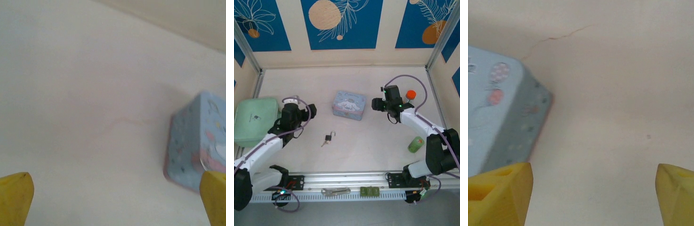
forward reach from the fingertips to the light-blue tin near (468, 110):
6.4 cm
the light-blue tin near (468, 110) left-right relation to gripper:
left
